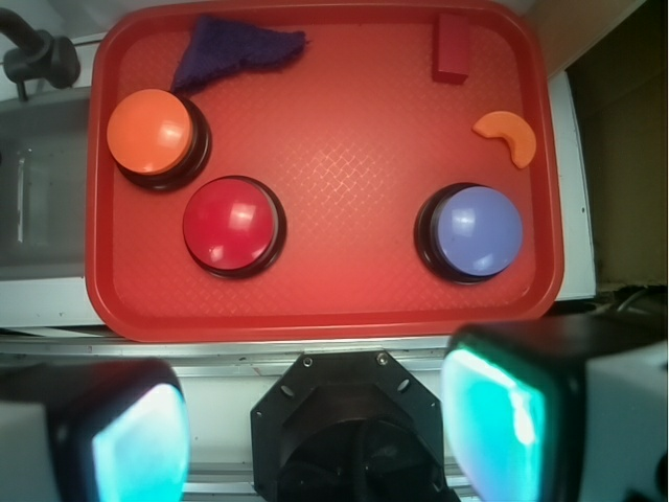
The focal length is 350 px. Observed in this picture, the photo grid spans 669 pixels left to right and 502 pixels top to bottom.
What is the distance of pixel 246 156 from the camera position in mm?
300

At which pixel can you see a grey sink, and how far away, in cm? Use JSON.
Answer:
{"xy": [42, 208], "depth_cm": 30.0}

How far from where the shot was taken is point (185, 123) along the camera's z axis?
26.8cm

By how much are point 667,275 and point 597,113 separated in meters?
0.16

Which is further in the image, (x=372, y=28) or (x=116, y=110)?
(x=372, y=28)

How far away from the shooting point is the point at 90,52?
0.31 metres

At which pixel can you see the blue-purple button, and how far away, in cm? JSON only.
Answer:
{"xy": [476, 229], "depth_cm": 26.6}

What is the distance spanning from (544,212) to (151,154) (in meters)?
0.33

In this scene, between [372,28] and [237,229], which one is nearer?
[237,229]

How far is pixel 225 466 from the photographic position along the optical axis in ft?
0.92

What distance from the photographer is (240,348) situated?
288mm

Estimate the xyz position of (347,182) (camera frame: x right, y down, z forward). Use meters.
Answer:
(0.026, -0.064, 0.301)

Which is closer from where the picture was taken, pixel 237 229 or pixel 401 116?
pixel 237 229

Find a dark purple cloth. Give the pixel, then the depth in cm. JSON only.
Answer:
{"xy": [232, 49], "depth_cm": 28.9}

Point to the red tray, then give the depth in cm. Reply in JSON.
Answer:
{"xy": [345, 156], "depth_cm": 30.2}

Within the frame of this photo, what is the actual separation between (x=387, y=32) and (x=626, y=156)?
0.791ft

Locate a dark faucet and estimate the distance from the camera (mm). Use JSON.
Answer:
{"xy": [37, 51], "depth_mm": 265}

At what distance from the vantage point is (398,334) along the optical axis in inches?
11.18

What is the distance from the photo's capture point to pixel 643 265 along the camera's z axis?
27.0 centimetres

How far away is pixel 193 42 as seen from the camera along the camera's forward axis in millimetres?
292

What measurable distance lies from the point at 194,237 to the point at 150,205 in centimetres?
6.9

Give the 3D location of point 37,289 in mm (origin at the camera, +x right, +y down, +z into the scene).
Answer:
(-253, 30, 293)

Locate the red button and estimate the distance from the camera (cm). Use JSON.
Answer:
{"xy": [232, 223], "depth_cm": 25.7}
